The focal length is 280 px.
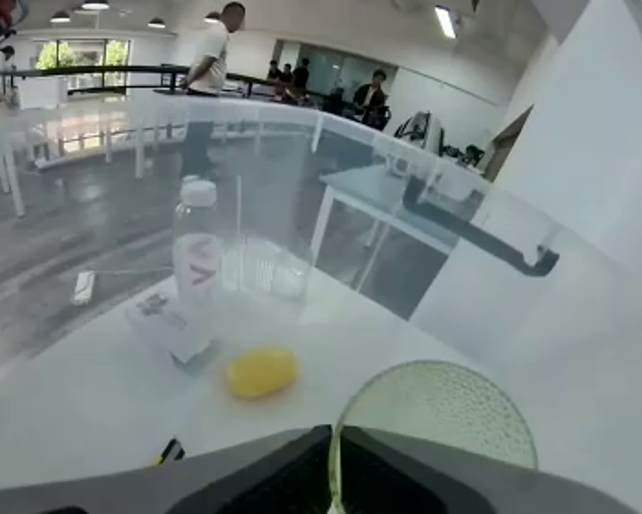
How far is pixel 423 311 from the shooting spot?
17.82 inches

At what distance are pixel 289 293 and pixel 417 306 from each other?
225mm

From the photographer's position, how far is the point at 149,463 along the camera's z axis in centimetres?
20.5

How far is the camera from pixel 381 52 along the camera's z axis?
169.96 inches

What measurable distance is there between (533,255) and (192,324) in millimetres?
414

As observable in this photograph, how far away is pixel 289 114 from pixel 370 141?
0.09 metres

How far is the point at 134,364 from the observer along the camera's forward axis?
294 mm

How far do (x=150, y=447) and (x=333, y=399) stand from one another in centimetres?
22.5

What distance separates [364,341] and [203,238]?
0.942 feet

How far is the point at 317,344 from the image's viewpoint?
0.40 m

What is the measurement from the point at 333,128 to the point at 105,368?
393 millimetres

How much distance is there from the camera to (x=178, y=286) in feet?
1.16

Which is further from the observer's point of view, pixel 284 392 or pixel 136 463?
pixel 284 392

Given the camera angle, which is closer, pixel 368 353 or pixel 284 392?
pixel 284 392

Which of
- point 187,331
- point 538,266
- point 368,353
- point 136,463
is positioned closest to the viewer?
point 136,463

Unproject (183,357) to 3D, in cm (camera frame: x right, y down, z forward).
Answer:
(-16.4, 11.5, 29.3)

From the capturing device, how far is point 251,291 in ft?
1.49

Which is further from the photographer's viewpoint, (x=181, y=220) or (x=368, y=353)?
(x=368, y=353)

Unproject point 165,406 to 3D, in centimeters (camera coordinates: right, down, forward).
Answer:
(-18.2, 16.6, 26.3)

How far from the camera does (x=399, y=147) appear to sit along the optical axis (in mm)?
268

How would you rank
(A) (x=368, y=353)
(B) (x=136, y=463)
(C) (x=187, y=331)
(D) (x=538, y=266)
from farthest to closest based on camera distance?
(A) (x=368, y=353) → (C) (x=187, y=331) → (D) (x=538, y=266) → (B) (x=136, y=463)

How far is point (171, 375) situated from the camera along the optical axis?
29.7cm

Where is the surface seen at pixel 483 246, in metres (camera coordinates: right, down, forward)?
(0.188, -0.017, 0.290)
